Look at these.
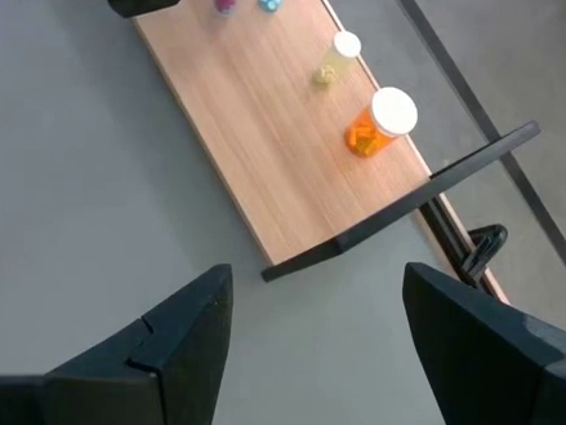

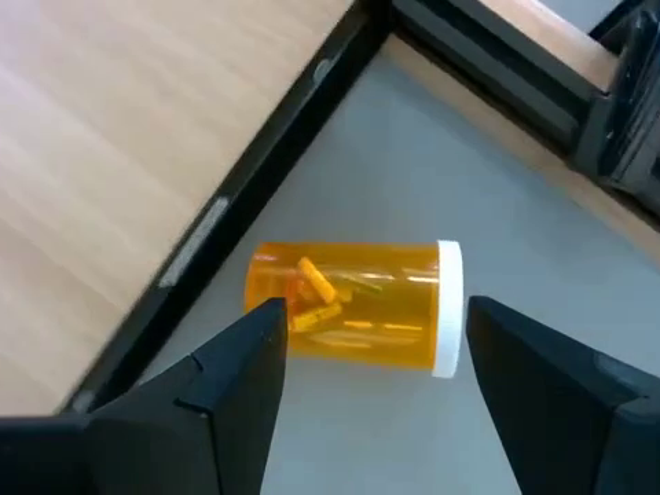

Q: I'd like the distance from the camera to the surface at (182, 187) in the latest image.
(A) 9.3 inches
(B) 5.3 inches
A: B
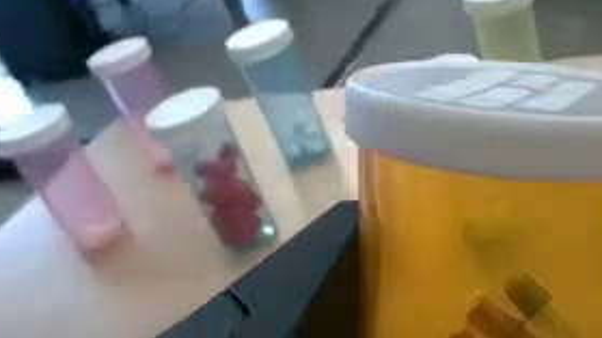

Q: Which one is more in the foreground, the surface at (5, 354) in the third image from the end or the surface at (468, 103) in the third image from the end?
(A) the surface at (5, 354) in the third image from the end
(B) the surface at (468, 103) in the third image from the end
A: A
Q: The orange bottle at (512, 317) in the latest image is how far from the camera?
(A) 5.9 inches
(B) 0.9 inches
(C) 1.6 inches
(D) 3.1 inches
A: D
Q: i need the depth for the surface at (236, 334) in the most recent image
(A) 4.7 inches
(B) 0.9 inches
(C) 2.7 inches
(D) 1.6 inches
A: C
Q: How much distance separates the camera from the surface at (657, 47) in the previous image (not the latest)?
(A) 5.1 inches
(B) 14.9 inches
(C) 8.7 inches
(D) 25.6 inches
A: A
